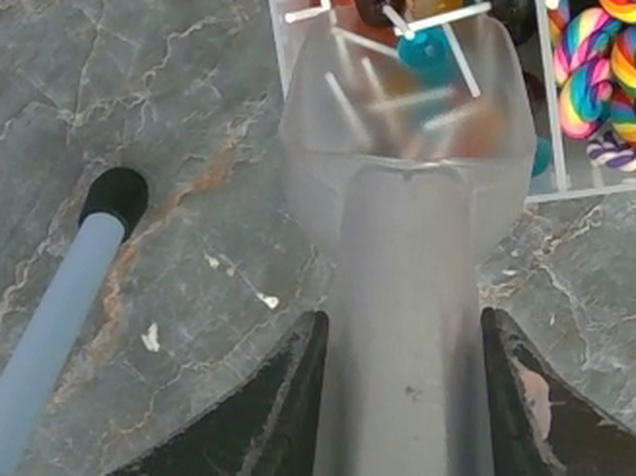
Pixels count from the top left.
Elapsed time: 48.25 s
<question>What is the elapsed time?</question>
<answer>48.25 s</answer>
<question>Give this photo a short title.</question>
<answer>Scooping Lollipops with a Gripper</answer>
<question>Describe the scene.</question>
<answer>A dark gripper holds a translucent plastic scoop over a clear divided container of colorful lollipops. The container sits on a gray, marble-like surface with pale and rusty veins. To the left lies a light blue-gray rod with a black tip.</answer>
<question>What is the distance between the camera and the point near (45,337) (cm)? Leave out the unit.</question>
<answer>24.0</answer>
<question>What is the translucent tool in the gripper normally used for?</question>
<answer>Scooping up loose items</answer>
